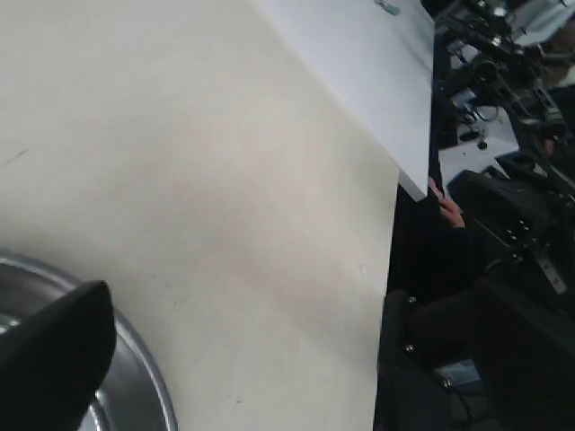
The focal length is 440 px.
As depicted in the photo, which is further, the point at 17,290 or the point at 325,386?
the point at 325,386

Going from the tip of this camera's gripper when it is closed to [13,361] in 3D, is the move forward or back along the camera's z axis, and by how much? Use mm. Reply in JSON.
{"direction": "back", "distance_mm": 40}

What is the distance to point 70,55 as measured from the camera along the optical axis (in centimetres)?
39.6

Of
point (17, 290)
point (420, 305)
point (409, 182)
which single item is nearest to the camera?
point (17, 290)

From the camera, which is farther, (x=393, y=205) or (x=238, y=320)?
(x=393, y=205)

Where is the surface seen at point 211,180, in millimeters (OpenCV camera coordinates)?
(-75, -15, 448)

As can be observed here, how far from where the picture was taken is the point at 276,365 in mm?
388

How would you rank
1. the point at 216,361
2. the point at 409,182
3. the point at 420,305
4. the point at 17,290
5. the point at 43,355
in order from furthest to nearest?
the point at 409,182, the point at 420,305, the point at 216,361, the point at 17,290, the point at 43,355

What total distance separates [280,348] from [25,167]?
0.254 meters

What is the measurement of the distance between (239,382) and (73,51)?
1.053 ft

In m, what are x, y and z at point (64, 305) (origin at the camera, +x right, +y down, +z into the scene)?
(-0.050, 0.025, 0.100)

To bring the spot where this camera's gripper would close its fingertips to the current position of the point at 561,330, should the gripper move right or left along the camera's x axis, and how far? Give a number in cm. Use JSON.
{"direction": "right", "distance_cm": 5.3}

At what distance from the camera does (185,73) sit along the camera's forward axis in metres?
0.507

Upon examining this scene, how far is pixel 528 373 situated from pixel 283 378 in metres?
0.321

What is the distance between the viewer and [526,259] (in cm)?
35.5

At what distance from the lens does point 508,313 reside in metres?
0.101

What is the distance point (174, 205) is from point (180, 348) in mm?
127

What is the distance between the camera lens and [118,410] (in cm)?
27.0

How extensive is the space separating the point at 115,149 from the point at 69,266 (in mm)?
116

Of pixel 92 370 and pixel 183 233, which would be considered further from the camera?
pixel 183 233

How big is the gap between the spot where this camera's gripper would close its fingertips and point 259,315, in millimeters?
296

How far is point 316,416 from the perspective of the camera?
15.38 inches

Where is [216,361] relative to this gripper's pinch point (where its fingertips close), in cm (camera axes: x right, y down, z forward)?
(-5.7, 9.8, 23.0)

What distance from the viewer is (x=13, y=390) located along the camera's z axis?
0.261 feet

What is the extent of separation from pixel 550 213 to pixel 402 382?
230 mm

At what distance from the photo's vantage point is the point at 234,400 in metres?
0.343

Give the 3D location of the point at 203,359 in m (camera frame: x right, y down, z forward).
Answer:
(-0.063, 0.126, 0.342)
